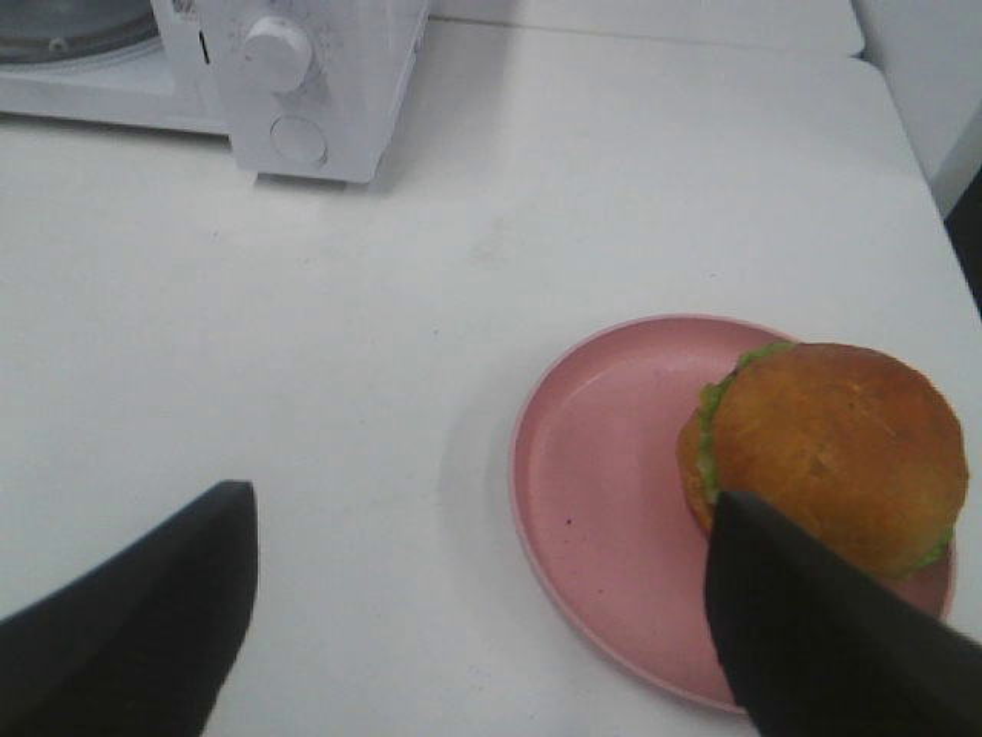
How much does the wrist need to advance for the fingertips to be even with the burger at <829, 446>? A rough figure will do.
16 centimetres
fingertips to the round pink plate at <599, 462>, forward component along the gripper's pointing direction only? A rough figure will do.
24 centimetres
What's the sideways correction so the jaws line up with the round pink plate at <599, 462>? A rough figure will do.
6 centimetres to the right
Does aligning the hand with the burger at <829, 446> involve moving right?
yes
